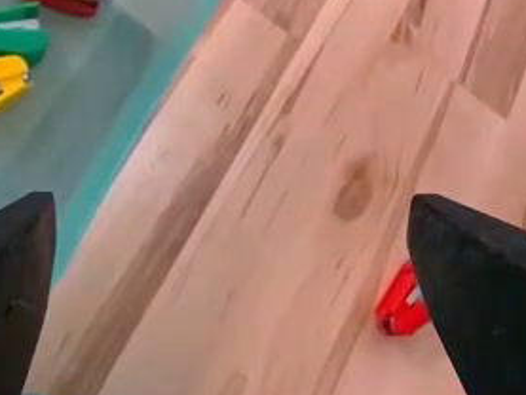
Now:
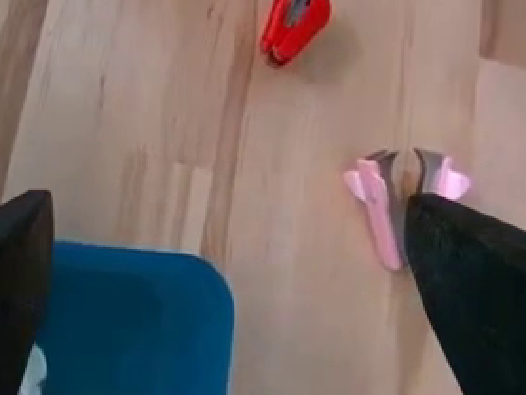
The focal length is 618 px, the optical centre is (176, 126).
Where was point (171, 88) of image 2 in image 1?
[287, 323]
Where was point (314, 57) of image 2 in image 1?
[419, 340]
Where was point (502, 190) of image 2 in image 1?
out of view
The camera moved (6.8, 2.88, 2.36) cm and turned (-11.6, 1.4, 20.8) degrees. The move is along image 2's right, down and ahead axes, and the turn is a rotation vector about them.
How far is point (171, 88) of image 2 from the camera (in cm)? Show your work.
Match in image 1: (287, 323)
Lens distortion: small
With the camera's turn undone = (287, 323) rotated by (11.6, -1.4, -20.8) degrees = (306, 147)
Shift in x = 306 - 171 = 135 px
Pixels from centre = 306 - 176 = 130 px
Depth = (focal length * move right - pixels from centre * move ahead) / shift = (618 * 6.8 - 130 * 2.36) / 135 = (4202.4 - 306.8) / 135 = 3895.6 / 135 = 28.9 cm
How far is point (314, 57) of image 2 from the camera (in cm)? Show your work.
Match in image 1: (419, 340)
Lens distortion: small
With the camera's turn undone = (419, 340) rotated by (11.6, -1.4, -20.8) degrees = (430, 117)
Shift in x = 430 - 314 = 116 px
Pixels from centre = 430 - 176 = 254 px
Depth = (focal length * move right - pixels from centre * move ahead) / shift = (618 * 6.8 - 254 * 2.36) / 116 = (4202.4 - 599.44) / 116 = 3602.96 / 116 = 31.1 cm
